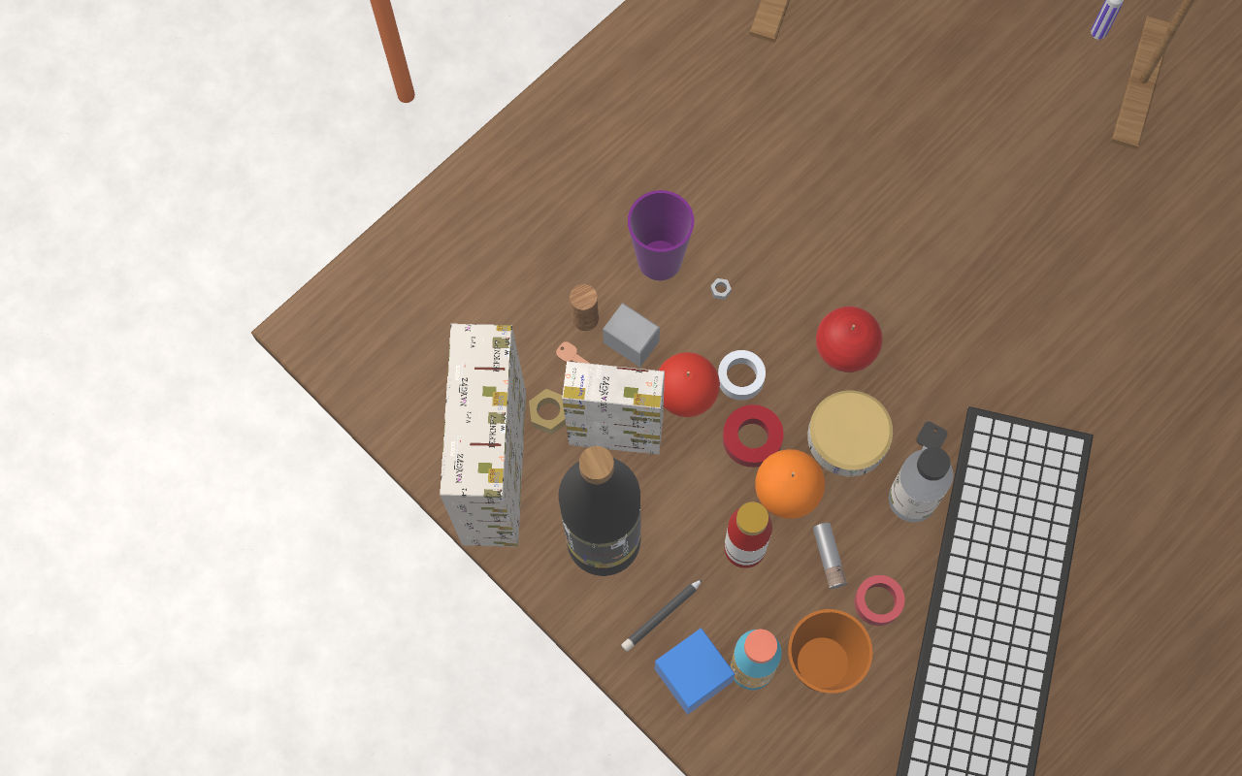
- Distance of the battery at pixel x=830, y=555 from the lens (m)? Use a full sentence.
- From the look of it, the battery at pixel x=830, y=555 is 1.79 meters from the camera.
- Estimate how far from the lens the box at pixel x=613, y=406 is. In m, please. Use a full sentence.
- The distance between the lens and the box at pixel x=613, y=406 is 1.70 meters.
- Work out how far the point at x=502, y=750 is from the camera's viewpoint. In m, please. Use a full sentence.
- The point at x=502, y=750 appears at a camera distance of 2.51 meters.
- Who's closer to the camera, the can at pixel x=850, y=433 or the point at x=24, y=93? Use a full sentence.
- Of the can at pixel x=850, y=433 and the point at x=24, y=93, the one in front from the camera's view is the can at pixel x=850, y=433.
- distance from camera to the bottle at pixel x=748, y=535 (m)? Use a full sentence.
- In camera coordinates, the bottle at pixel x=748, y=535 has a depth of 1.70 meters.
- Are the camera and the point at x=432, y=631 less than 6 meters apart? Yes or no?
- Yes.
